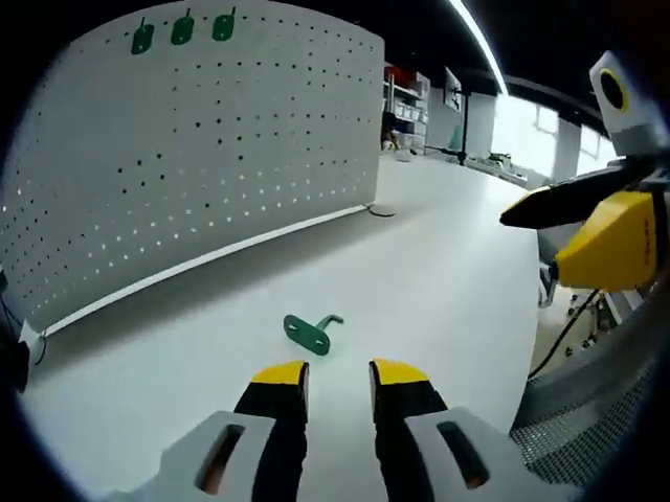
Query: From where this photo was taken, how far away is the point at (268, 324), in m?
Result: 0.188 metres or so.
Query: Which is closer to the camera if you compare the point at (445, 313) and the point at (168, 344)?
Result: The point at (168, 344) is closer to the camera.
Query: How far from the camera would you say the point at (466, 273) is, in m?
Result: The depth is 0.261 metres.
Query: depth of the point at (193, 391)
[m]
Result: Roughly 0.120 metres from the viewpoint.
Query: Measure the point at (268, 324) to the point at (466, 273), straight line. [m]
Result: My estimate is 0.250 metres.
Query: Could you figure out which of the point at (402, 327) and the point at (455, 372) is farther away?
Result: the point at (402, 327)
